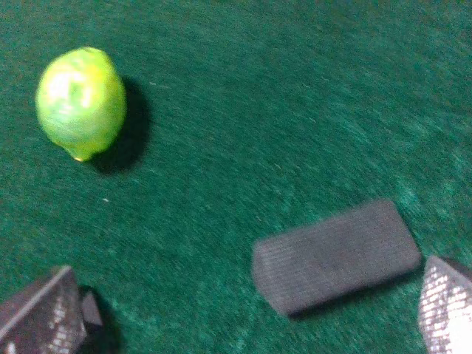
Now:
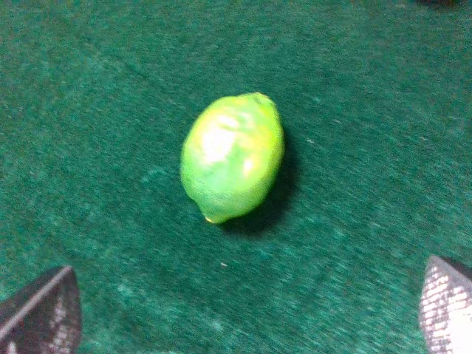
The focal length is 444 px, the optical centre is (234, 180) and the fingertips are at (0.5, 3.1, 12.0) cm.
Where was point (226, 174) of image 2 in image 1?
[70, 105]
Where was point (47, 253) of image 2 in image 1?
out of view
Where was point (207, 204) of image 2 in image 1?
[64, 137]
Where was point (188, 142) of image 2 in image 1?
[38, 94]
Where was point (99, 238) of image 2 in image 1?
out of view
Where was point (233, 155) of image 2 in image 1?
[72, 90]
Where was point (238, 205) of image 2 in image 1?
[88, 130]
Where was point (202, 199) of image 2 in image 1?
[58, 134]
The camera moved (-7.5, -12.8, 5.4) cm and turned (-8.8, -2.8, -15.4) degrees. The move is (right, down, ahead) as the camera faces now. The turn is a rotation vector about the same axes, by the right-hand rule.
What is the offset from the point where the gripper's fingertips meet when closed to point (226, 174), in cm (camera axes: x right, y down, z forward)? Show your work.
Same point in image 1: (70, 105)
Lens distortion: small
With the camera's turn undone = (70, 105) rotated by (8.8, 2.8, 15.4) degrees = (123, -5)
Shift in y = -5 − 174 = -179 px
Pixels from centre = -5 − 180 = -185 px
Depth = (focal length × move down − pixels from centre × move ahead) ÷ shift = (444 × (-12.8) − (-185) × 5.4) ÷ (-179) = (-5683.2 − (-999)) ÷ (-179) = -4684.2 ÷ (-179) = 26.2 cm
Right of the camera = (x − centre x) × depth ÷ focal length = (226 − 234) × 26.2 ÷ 444 = -0.5 cm
Down from the camera = (y − centre y) × depth ÷ focal length = (174 − 180) × 26.2 ÷ 444 = -0.4 cm
Offset = (right, down, depth) − fingertips = (-0.5, -0.4, 26.2) − (0.5, 3.1, 12.0) = (-1.0, -3.5, 14.2) cm
Is that point where the fingertips would close? no
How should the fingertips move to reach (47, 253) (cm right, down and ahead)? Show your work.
Same point in image 1: out of view, so can't triangulate
Estimated depth ≈ 33.9 cm
Right of the camera ≈ -14.1 cm
Down from the camera ≈ 5.5 cm
Offset = (right, down, depth) − fingertips = (-14.1, 5.5, 33.9) − (0.5, 3.1, 12.0) = (-14.6, 2.4, 21.9) cm
Is that point where the fingertips would close? no
